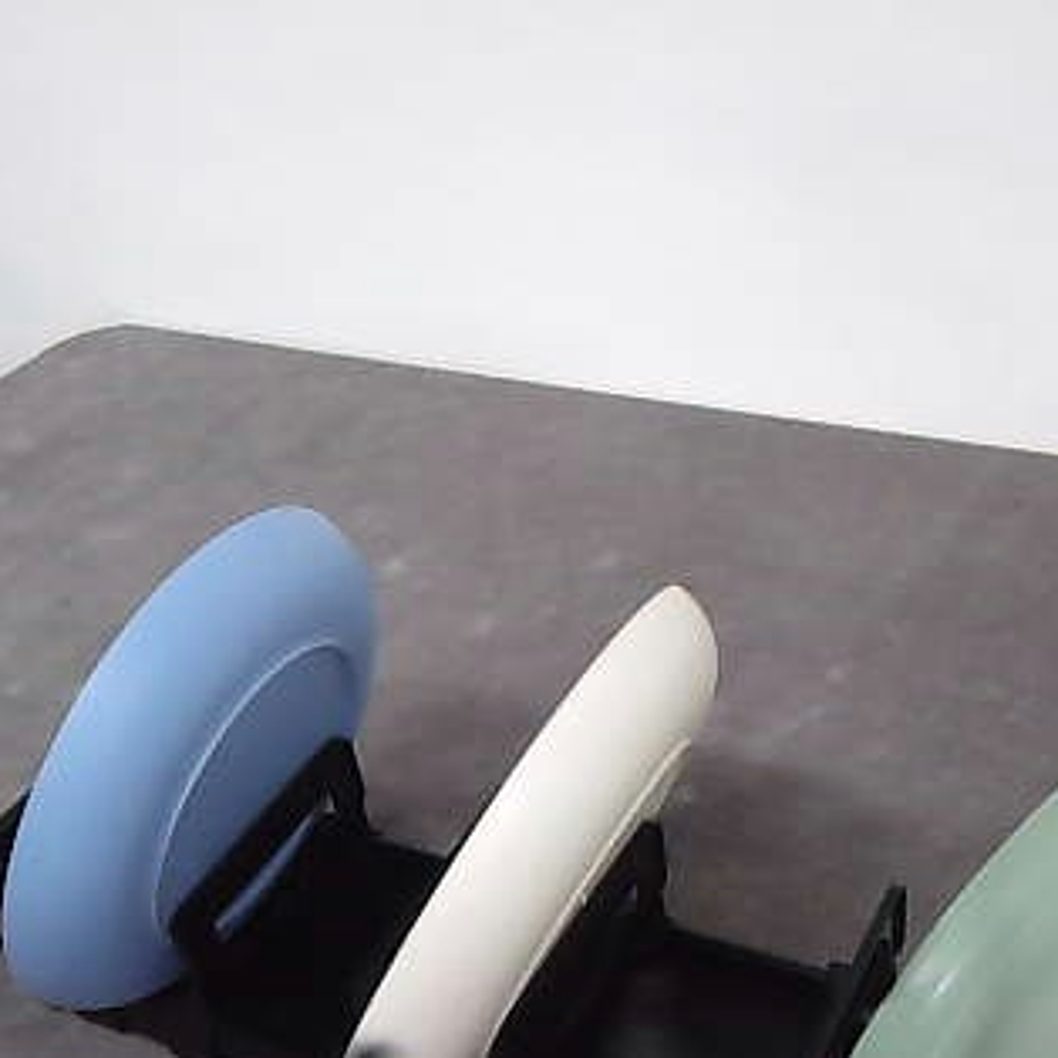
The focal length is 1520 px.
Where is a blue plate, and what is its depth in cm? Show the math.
Position in the image: (240, 668)
Opposite edges: (18, 982), (344, 536)
Apparent size = sqrt((344 - 18)^2 + (982 - 536)^2) = 552 px
Actual size: about 18.6 cm
Depth = focal length * actual size / apparent size = 1520 * 18.6 / 552 = 51.2 cm
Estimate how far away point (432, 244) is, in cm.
91.6
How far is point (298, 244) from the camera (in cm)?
97.8
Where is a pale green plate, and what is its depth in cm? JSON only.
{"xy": [1056, 1015], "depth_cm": 45.0}
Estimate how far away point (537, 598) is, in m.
0.762
